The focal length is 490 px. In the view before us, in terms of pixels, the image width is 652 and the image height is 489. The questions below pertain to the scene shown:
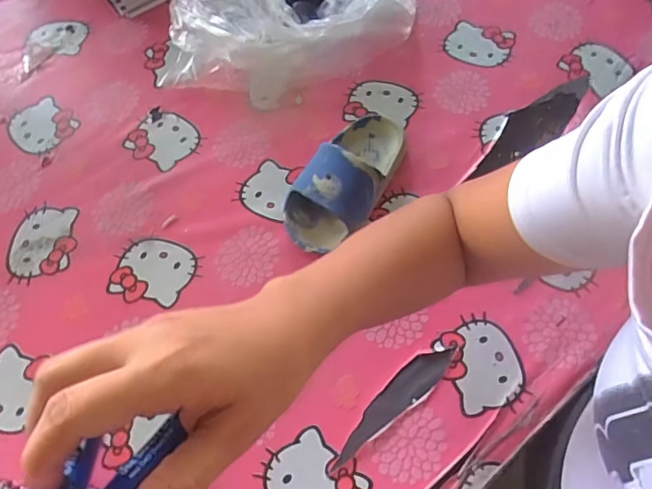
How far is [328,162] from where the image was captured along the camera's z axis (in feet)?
1.61

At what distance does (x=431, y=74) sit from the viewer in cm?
59.7

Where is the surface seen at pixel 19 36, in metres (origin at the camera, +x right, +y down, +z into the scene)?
(-0.420, -0.285, 0.674)

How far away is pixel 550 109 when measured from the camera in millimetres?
565

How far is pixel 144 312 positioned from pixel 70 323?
0.07 metres

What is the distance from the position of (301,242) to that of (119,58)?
0.38 meters

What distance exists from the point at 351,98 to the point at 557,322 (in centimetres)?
33.8

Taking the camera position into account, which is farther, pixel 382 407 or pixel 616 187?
pixel 382 407

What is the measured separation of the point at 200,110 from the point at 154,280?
0.711ft

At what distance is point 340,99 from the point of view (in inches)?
23.76

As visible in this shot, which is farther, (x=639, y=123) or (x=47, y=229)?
(x=47, y=229)

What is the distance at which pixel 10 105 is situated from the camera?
2.015 ft

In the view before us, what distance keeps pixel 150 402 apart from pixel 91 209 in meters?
0.42

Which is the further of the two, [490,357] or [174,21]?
[174,21]

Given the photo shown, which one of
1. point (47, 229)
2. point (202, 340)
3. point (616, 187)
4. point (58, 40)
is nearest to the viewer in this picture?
point (202, 340)

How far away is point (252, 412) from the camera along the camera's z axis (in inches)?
8.29

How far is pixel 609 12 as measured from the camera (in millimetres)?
615

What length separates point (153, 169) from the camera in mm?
564

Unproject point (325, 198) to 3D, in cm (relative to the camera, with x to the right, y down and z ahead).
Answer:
(0.0, -4.6, 48.7)

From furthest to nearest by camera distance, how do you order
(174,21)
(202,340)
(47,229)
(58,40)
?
(58,40) > (174,21) > (47,229) > (202,340)

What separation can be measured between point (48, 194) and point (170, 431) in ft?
1.46

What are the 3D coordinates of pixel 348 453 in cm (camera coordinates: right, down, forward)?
(1.9, 18.0, 42.5)

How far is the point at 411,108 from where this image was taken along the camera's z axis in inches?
22.79
